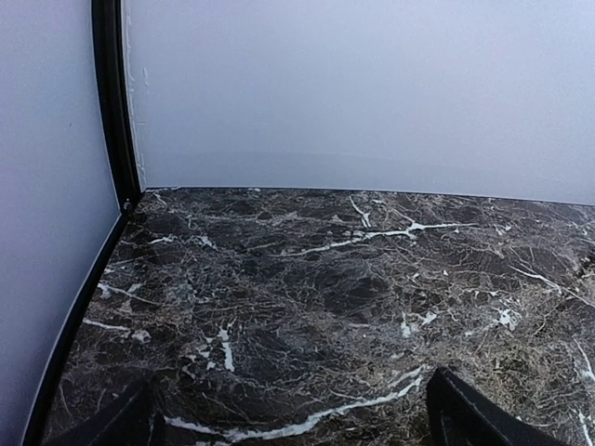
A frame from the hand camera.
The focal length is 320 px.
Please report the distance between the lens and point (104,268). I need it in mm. About 287 millimeters
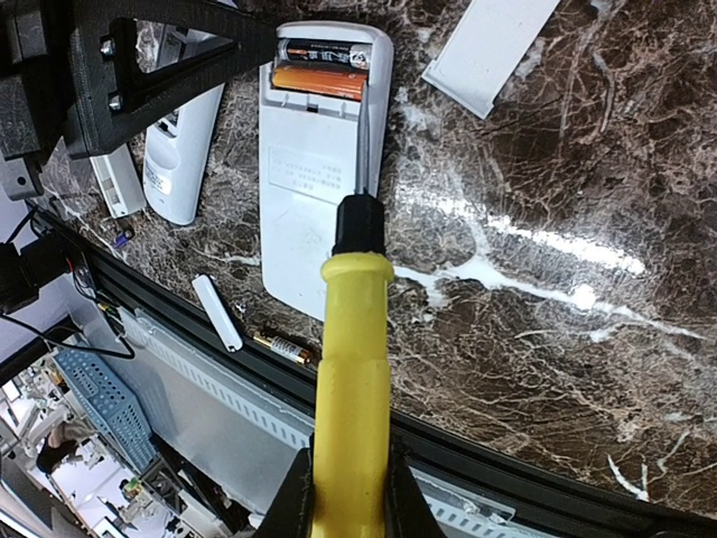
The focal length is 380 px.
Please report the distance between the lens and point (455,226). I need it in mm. About 147 millimeters
